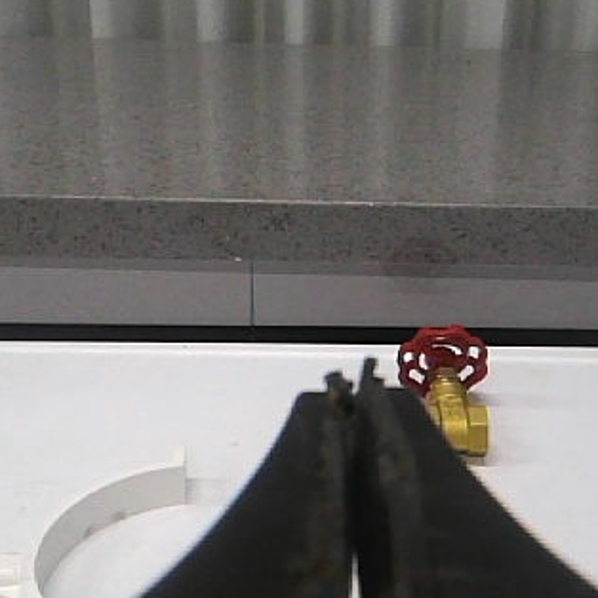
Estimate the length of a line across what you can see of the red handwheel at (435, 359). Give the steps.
Real size ≈ 5.0 cm
Edge pixels: (398, 363), (485, 354)
Size in pixels = sqrt((485 - 398)^2 + (363 - 354)^2) = 87 px
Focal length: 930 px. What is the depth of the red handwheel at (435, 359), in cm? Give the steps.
Distance = focal length * real size / size in pixels = 930 * 5.0 / 87 = 53.4 cm
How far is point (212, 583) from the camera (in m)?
0.075
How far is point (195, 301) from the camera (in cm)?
60.7
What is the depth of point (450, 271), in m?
0.589
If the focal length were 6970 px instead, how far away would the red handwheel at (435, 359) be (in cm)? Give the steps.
Distance = focal length * real size / size in pixels = 6970 * 5.0 / 87 = 400.6 cm
